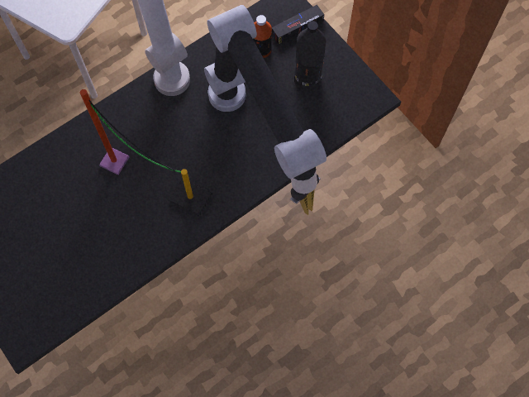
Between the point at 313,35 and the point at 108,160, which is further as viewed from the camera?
the point at 108,160

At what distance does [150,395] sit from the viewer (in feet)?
9.542

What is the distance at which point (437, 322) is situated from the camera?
300.7cm

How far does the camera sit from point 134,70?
3.432 m

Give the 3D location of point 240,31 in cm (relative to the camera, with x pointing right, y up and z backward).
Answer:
(-6.3, 43.2, -197.5)

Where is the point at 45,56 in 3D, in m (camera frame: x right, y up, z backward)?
(-0.992, 0.641, -3.461)

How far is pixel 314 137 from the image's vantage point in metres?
1.895

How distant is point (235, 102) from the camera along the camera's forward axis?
8.001ft

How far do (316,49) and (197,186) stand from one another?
54.9cm

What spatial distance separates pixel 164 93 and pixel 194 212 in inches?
16.80

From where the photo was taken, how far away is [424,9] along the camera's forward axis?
8.915 feet

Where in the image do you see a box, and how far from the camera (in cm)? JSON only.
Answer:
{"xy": [297, 24], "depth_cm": 254.2}

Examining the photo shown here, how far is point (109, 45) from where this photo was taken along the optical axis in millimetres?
3480

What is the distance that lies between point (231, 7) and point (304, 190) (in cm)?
178.4

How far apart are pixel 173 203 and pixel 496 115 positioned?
1.677 meters

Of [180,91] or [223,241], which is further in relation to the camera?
[223,241]

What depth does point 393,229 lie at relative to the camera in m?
3.150

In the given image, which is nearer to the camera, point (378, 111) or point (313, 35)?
point (313, 35)
